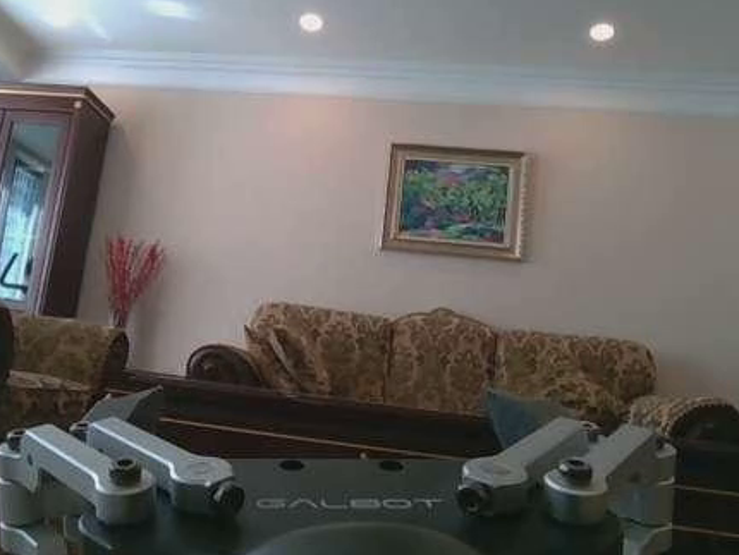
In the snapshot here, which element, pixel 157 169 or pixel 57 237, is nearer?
pixel 57 237

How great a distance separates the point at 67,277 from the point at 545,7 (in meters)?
2.970

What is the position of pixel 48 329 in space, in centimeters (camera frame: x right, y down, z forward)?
(-119.0, 19.4, 239.3)

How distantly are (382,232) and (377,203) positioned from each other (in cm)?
17.9

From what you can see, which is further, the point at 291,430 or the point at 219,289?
the point at 219,289

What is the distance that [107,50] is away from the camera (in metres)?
4.143

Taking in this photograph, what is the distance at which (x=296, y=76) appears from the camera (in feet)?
13.455

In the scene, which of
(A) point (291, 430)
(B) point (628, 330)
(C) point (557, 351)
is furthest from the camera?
(B) point (628, 330)

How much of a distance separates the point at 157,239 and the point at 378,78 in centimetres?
166.4

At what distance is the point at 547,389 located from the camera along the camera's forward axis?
10.066 feet

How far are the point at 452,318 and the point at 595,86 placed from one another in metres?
1.637

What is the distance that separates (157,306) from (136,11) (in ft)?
5.635

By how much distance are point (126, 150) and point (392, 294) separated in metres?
1.891

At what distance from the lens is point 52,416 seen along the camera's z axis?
194.6 cm

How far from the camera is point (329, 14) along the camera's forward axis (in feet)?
11.756

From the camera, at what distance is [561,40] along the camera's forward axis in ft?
12.101

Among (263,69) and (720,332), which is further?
(263,69)

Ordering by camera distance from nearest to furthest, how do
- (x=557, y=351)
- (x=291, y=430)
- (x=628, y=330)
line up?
(x=291, y=430) < (x=557, y=351) < (x=628, y=330)

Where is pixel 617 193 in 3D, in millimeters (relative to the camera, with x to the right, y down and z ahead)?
(1373, -475, 3906)

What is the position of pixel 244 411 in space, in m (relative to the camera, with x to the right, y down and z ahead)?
(-0.320, 0.342, 1.713)

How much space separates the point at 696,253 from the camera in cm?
382.9

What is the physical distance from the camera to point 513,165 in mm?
3940

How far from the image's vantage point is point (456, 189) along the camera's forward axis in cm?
393.4
